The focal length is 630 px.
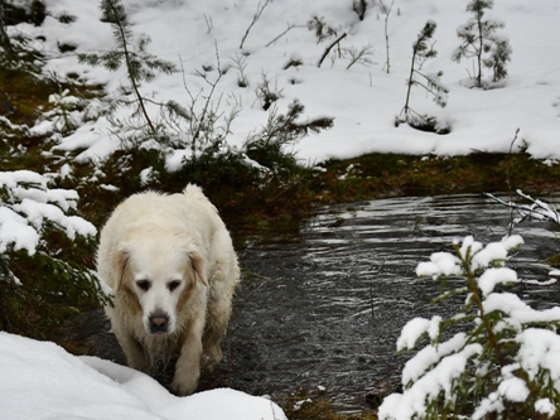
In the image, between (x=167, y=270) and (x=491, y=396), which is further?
(x=167, y=270)

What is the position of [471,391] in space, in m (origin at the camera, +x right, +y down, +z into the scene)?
(0.52, 0.49, 1.69)

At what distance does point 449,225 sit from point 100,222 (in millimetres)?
4344

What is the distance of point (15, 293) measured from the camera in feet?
11.5

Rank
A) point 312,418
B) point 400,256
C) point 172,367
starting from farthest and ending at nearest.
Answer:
point 400,256 > point 172,367 > point 312,418

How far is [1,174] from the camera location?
3.43m

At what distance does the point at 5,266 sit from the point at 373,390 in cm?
220

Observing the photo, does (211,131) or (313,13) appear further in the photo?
(313,13)

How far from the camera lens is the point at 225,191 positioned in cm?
875

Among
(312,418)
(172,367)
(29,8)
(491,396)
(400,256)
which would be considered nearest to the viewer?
(491,396)

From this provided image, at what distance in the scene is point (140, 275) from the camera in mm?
3924

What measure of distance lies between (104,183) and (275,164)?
2492 millimetres

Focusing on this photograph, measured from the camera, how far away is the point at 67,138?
35.2 feet

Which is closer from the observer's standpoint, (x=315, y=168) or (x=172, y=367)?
(x=172, y=367)

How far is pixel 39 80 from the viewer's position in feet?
41.7

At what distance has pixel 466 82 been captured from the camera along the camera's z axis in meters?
12.9

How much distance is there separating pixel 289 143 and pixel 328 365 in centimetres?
627

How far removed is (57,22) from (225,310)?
12179 millimetres

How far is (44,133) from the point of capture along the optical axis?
1084 centimetres

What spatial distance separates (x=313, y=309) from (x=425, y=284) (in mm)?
1052

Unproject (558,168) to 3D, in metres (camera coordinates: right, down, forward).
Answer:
(4.14, -0.62, 9.26)

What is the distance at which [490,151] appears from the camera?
9961mm

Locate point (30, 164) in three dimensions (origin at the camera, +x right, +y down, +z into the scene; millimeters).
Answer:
(-3839, -701, 9785)
